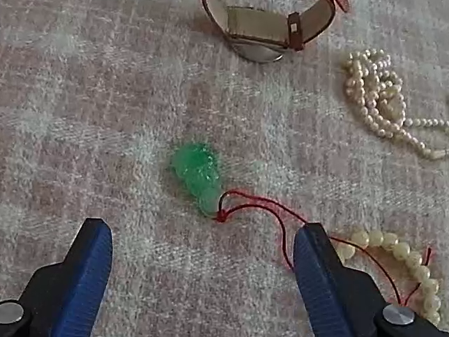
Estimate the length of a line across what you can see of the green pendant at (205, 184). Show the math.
True size ≈ 2.8 cm
Edges: (184, 144), (217, 207)
Apparent size = √((217 − 184)² + (207 − 144)²) = 71 px
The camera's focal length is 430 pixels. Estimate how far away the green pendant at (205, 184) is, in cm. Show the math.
Depth = focal length × true size / apparent size = 430 × 2.8 / 71 = 17.0 cm
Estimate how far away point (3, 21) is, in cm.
18.2
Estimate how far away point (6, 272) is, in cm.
13.8
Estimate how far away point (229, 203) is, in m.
0.165
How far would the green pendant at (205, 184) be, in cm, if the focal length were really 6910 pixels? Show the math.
Depth = focal length × true size / apparent size = 6910 × 2.8 / 71 = 272.5 cm
